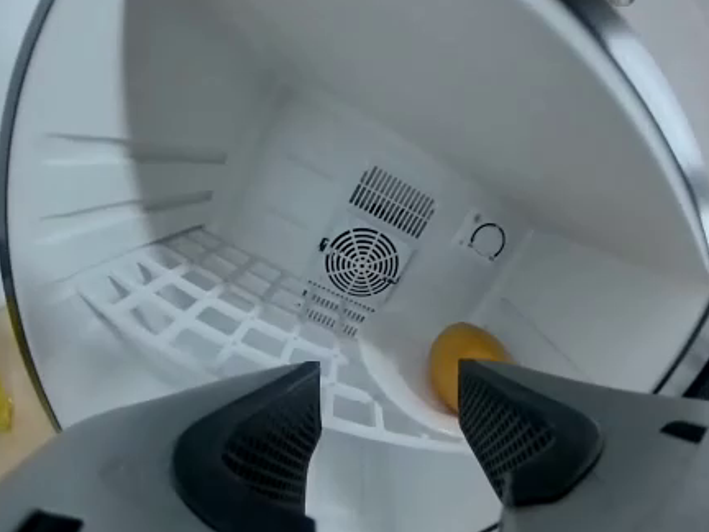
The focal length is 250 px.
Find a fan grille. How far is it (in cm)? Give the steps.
Position in the image: (361, 261)
Edge pixels: (325, 261), (399, 261)
Apparent size = 399 - 325 = 74 px
Real size ≈ 8.0 cm
Depth = focal length * real size / apparent size = 250 * 8.0 / 74 = 27.0 cm
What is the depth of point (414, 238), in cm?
26.8
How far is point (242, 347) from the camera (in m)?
0.137
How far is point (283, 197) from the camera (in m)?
0.242
